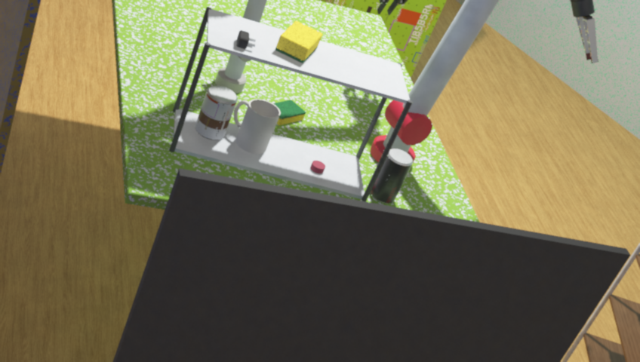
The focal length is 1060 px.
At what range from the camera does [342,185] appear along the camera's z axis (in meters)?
2.524

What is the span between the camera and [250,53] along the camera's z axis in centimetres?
228.6

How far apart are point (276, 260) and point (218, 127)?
63.4 centimetres

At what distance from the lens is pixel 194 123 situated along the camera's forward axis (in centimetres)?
251.5

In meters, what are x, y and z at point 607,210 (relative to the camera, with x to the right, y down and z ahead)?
(1.197, 0.121, 4.400)

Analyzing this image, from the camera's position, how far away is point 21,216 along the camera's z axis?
307.7 cm

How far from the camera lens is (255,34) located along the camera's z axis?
237.2 centimetres

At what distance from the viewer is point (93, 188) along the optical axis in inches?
130.08

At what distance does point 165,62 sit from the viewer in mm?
2720

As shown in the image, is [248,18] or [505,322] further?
[248,18]

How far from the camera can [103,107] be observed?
3692mm

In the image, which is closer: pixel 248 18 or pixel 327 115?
pixel 248 18

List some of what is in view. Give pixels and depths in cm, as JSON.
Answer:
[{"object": "cap", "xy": [318, 167], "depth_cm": 252.2}]

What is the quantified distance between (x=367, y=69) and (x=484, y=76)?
9.018 feet

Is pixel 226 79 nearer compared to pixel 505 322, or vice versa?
pixel 505 322

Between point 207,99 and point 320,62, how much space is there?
0.278 meters

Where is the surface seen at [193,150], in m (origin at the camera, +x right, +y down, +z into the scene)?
(-0.290, -0.070, 2.420)

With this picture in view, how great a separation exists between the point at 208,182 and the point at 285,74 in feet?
3.829
